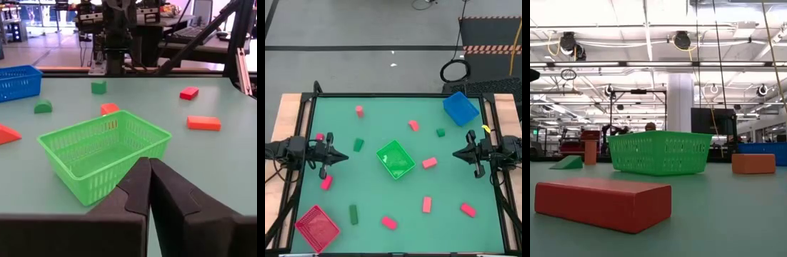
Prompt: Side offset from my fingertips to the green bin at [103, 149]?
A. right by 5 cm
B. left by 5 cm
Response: B

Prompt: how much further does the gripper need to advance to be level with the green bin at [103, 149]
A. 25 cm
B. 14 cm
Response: A

